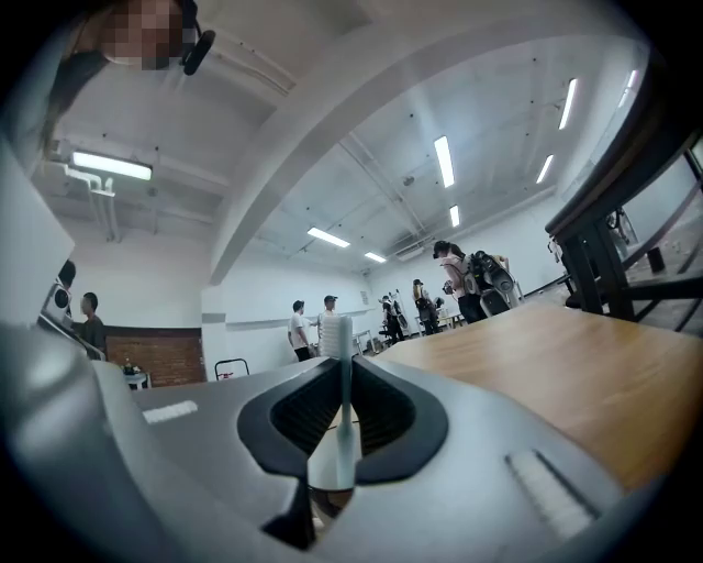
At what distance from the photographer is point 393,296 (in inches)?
192.47

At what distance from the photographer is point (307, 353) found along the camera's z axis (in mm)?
2487

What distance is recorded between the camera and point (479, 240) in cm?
385.5

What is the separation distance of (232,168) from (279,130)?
3.901 feet

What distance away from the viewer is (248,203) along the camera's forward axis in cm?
120.1

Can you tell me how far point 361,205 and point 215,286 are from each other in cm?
294.6

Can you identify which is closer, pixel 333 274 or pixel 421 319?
pixel 421 319

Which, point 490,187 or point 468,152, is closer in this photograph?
point 468,152

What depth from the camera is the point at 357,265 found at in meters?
5.263

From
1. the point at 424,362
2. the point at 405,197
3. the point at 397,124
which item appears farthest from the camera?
the point at 405,197

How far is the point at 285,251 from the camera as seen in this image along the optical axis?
11.331ft

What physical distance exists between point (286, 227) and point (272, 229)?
262 mm

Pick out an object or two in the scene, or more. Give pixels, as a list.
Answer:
- pale toothbrush (343, 412)

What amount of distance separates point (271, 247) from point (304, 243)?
0.779 meters

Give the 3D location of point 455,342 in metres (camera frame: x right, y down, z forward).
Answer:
(0.391, 0.247, 0.543)

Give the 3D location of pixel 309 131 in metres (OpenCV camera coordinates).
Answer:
(-0.257, -0.881, 0.795)

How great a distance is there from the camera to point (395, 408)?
0.066 m

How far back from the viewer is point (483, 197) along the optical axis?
3.605 meters
